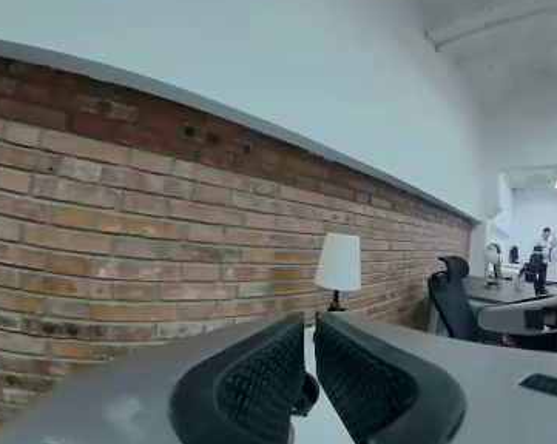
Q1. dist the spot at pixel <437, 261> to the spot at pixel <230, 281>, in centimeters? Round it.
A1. 177 centimeters

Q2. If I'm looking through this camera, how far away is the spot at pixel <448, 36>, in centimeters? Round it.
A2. 125 centimeters

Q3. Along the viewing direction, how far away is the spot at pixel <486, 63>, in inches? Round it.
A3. 64 inches

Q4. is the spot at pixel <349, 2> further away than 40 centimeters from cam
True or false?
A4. true

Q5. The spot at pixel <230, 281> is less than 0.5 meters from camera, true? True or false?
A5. false

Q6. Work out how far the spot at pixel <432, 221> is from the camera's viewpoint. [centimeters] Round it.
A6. 161 centimeters

